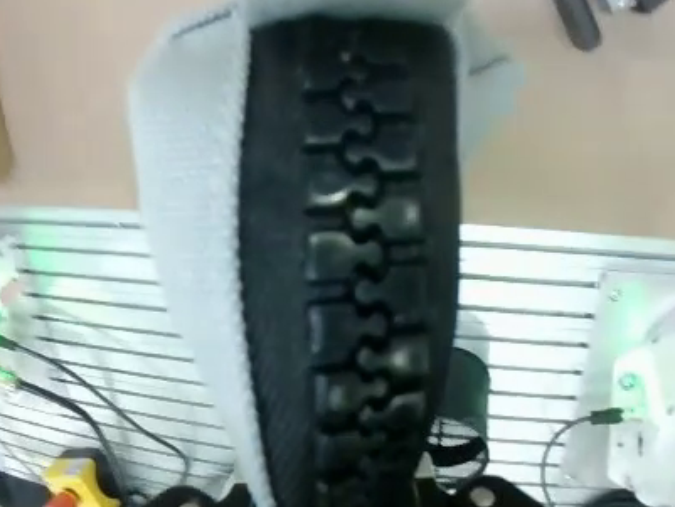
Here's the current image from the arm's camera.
(1) What's farther from the viewpoint: point x=657, y=314 or point x=17, y=253? Reply in plain English.
Solution: Point x=17, y=253 is farther.
(2) What's farther from the viewpoint: point x=27, y=482 or point x=312, y=68? Reply in plain English.
Solution: Point x=27, y=482 is farther.
(3) What's farther from the viewpoint: point x=340, y=458 or point x=645, y=290? Reply in plain English.
Solution: Point x=645, y=290 is farther.
(4) Depth to point x=295, y=406, please. (Unit: millimetres) Reply in plain English.
Solution: 74 mm or so.
(5) How far does point x=645, y=290 sit from point x=340, y=458 in millimetres? Reply in plain English.
Solution: Estimated: 451 mm.
